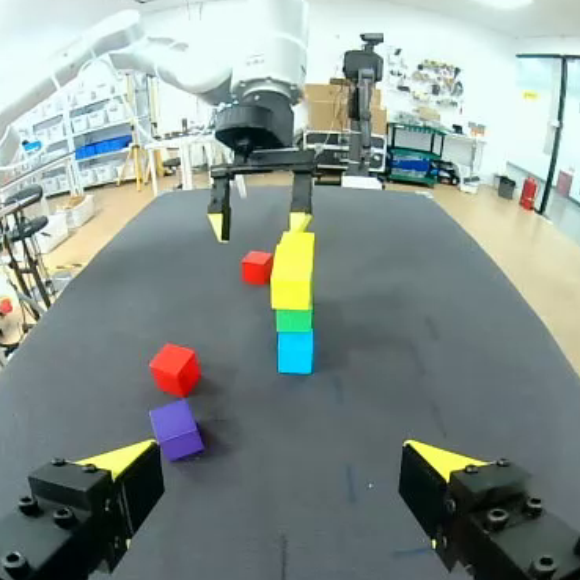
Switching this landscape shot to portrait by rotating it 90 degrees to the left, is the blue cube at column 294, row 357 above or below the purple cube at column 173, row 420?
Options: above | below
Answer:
above
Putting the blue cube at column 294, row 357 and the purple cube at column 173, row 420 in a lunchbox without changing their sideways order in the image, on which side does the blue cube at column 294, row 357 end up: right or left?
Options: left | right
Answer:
right
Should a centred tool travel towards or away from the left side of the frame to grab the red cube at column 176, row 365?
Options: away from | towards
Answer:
towards
